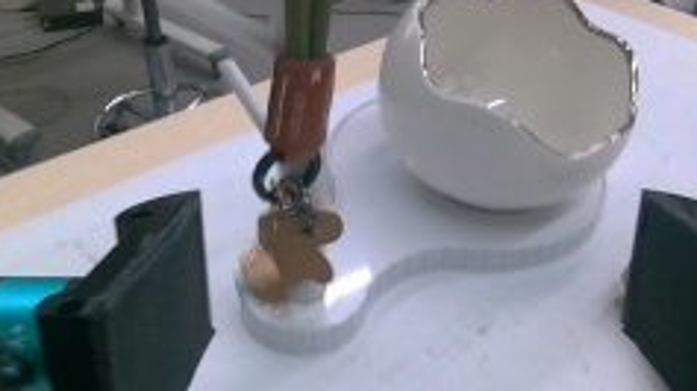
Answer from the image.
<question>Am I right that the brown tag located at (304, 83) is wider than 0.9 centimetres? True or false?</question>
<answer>true</answer>
